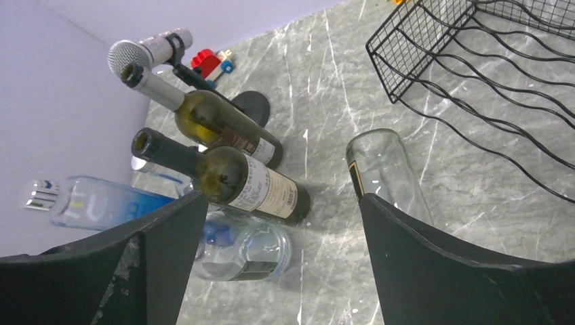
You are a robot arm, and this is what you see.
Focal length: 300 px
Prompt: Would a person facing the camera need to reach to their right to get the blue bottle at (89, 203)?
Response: yes

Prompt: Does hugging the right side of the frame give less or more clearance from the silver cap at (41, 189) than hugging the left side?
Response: more

